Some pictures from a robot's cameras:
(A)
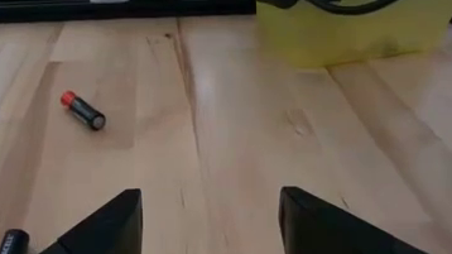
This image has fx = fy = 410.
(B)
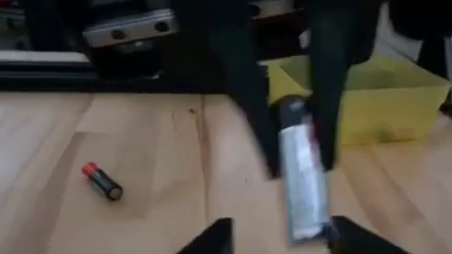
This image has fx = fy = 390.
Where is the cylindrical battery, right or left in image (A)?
left
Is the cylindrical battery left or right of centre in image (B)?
right
